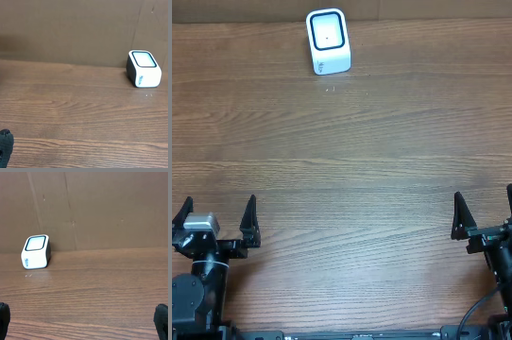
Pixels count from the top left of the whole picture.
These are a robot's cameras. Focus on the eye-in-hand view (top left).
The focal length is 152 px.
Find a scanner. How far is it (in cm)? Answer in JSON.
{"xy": [144, 69], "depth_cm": 47.7}
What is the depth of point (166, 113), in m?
0.390
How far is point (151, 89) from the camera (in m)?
0.493
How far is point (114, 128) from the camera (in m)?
0.332
